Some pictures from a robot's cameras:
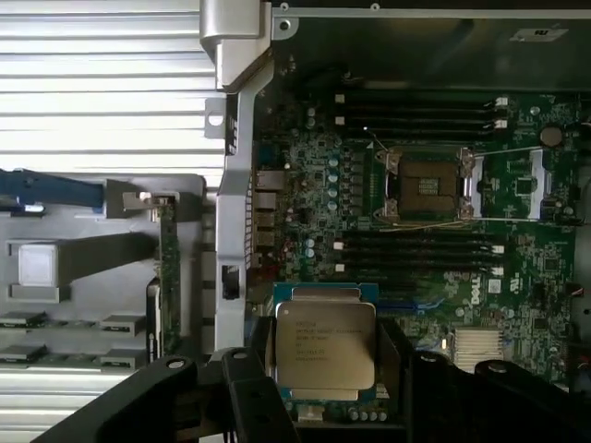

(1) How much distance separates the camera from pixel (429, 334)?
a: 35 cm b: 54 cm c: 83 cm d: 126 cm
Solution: a: 35 cm
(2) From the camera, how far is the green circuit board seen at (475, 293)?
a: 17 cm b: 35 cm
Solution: b: 35 cm
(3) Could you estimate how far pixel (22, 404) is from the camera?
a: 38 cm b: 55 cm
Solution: a: 38 cm
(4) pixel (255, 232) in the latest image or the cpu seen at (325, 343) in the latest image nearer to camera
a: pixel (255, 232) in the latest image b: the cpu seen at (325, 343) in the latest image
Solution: b: the cpu seen at (325, 343) in the latest image
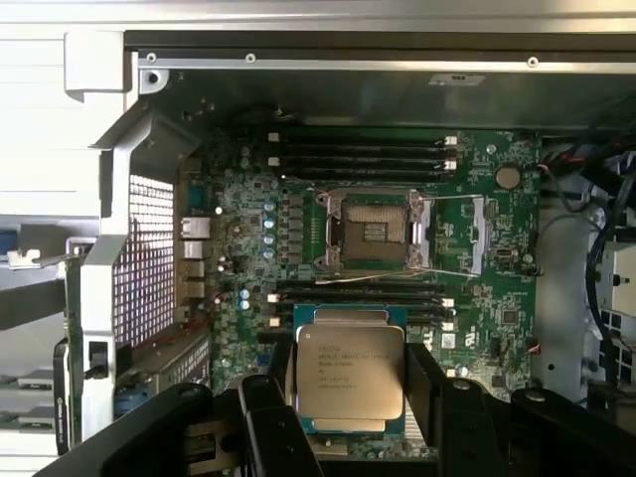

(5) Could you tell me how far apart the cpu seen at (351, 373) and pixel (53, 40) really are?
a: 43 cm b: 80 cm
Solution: a: 43 cm
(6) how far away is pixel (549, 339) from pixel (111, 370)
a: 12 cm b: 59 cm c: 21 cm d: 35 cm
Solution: d: 35 cm
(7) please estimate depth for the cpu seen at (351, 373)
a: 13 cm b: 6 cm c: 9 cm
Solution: a: 13 cm
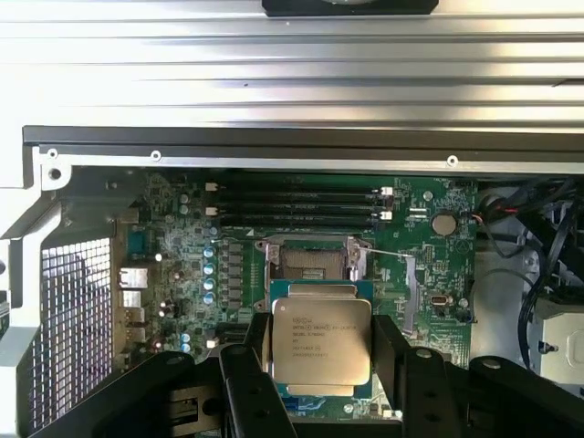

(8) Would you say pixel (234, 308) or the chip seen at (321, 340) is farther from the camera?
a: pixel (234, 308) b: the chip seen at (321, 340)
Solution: a: pixel (234, 308)
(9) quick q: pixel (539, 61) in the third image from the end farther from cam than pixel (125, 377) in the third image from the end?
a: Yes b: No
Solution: b: No
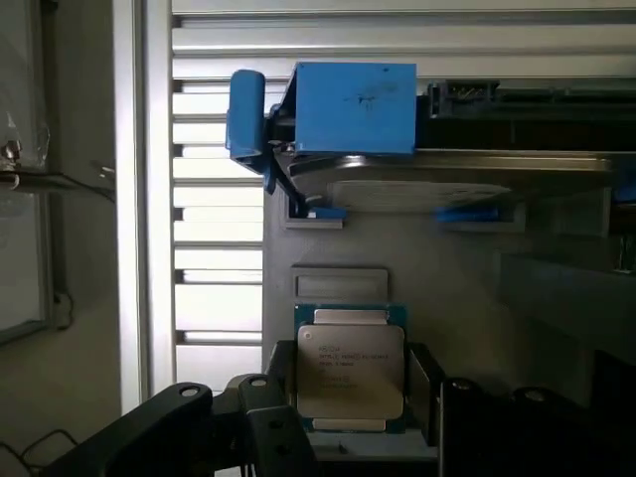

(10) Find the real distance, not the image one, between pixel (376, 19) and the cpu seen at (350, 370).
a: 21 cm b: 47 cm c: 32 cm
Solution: a: 21 cm
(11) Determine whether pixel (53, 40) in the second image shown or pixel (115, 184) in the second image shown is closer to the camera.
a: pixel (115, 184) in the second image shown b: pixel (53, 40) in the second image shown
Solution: a: pixel (115, 184) in the second image shown
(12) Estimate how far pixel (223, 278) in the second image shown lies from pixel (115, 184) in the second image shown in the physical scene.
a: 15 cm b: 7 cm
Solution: a: 15 cm
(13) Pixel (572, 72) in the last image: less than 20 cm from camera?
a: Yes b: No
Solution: b: No
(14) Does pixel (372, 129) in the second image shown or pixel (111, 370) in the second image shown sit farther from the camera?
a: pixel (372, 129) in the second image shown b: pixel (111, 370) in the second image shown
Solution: a: pixel (372, 129) in the second image shown
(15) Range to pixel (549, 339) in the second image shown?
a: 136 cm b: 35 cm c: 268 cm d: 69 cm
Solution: b: 35 cm
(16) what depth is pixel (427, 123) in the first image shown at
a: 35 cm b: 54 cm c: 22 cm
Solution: a: 35 cm
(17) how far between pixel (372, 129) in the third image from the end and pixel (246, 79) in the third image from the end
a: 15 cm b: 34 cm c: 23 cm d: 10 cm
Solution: a: 15 cm
